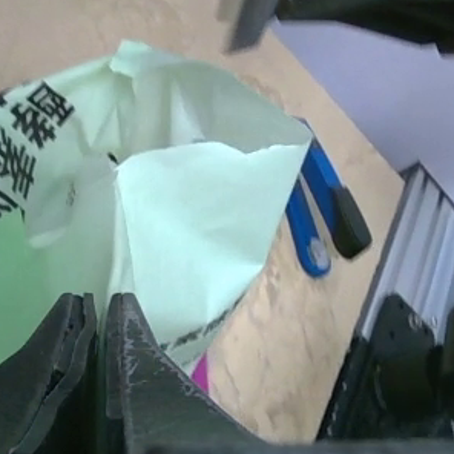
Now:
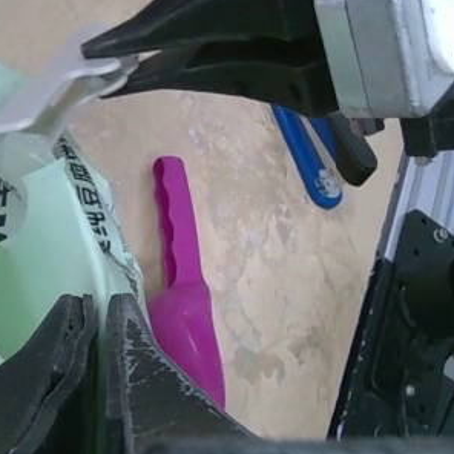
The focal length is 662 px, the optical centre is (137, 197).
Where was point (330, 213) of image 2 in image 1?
[317, 283]
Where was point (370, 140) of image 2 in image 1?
[367, 219]
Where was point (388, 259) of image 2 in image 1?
[365, 338]
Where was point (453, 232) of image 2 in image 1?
[427, 320]
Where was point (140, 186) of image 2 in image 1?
hidden
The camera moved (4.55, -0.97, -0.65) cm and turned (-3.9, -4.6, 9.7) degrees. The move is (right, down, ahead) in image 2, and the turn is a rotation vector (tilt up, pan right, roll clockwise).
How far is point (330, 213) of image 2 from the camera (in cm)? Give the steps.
Match in image 1: (317, 283)
Lens distortion: small
With the camera's turn undone = (317, 283) rotated by (3.9, 4.6, -9.7) degrees = (383, 203)
Parallax in x = 383 − 330 = 53 px
Pixels from centre = 383 − 137 = 246 px
Depth = (focal length × move right − pixels from centre × move ahead) ÷ parallax = (662 × 4.55 − 246 × (-0.65)) ÷ 53 = (3012.1 − (-159.9)) ÷ 53 = 3172 ÷ 53 = 59.8 cm
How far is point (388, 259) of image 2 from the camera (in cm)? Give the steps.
Match in image 1: (365, 338)
Lens distortion: small
With the camera's turn undone = (365, 338) rotated by (3.9, 4.6, -9.7) degrees = (441, 250)
Parallax in x = 441 − 388 = 53 px
Pixels from centre = 441 − 137 = 304 px
Depth = (focal length × move right − pixels from centre × move ahead) ÷ parallax = (662 × 4.55 − 304 × (-0.65)) ÷ 53 = (3012.1 − (-197.6)) ÷ 53 = 3209.7 ÷ 53 = 60.6 cm
